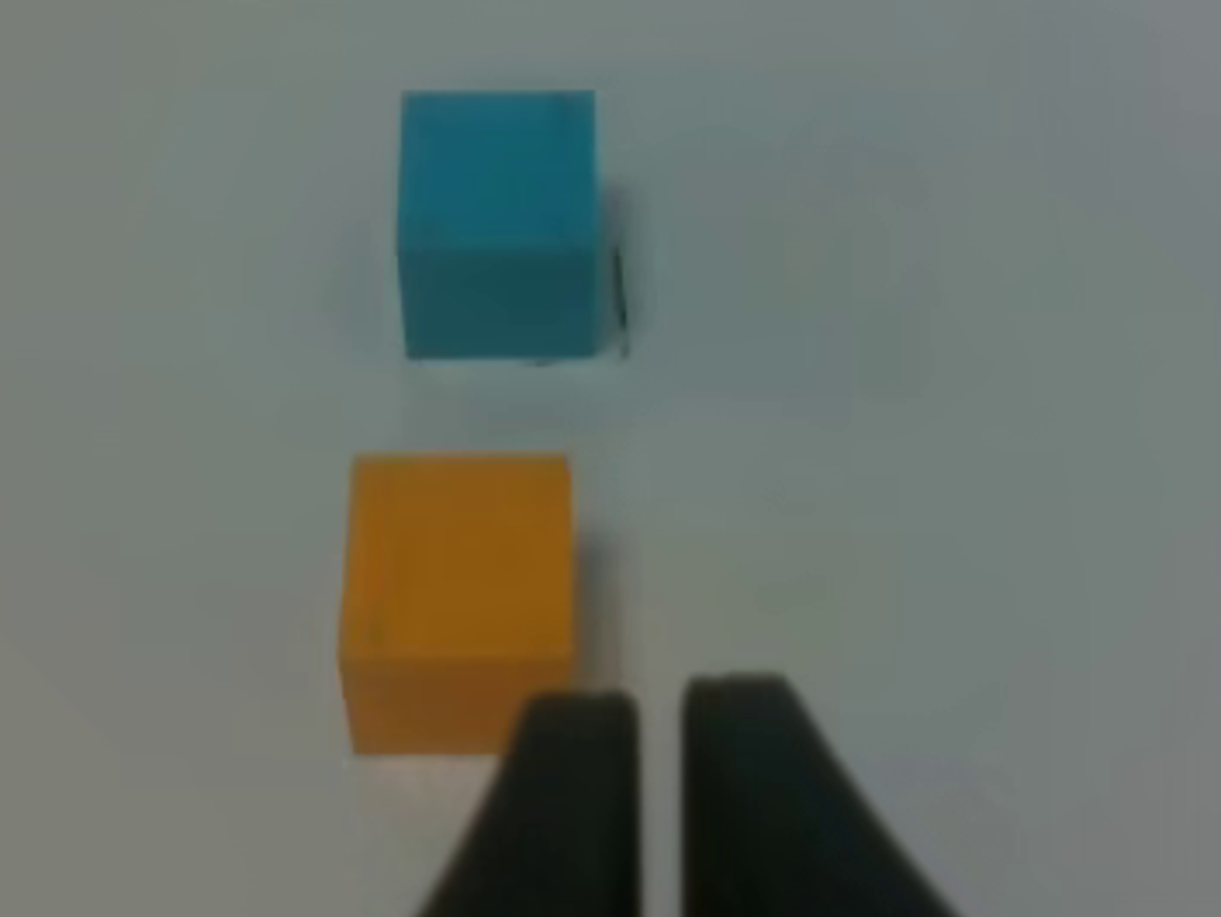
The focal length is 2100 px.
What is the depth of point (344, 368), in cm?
44.1
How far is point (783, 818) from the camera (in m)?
0.10
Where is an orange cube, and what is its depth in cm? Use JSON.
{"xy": [454, 596], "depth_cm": 36.6}
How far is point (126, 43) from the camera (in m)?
0.50
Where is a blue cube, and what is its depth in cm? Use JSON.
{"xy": [499, 223], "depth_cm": 41.7}
